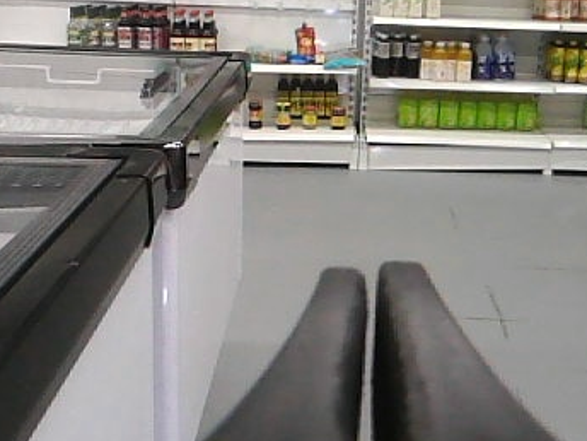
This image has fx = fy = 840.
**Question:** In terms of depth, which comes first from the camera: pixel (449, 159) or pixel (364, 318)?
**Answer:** Pixel (364, 318)

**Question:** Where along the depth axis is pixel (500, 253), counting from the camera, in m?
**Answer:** 3.03 m

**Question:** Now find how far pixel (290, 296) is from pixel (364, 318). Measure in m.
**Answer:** 2.59 m

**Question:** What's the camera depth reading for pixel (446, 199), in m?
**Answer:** 3.61 m

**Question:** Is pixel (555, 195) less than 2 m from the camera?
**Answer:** No

